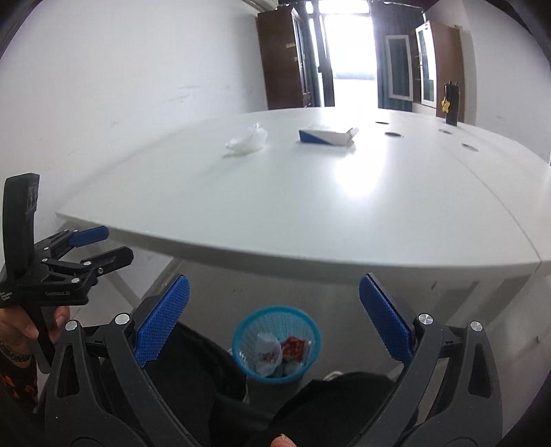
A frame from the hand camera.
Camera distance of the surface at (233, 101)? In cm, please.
162.3 cm from the camera.

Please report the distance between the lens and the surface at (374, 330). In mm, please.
That's 735 mm.

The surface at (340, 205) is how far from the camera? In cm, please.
24.2 cm or so.

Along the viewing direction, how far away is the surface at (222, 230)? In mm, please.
The surface at (222, 230) sits about 229 mm away.

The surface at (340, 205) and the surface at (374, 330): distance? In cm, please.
It comes to 77.8 cm.

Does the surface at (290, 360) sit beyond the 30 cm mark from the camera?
yes

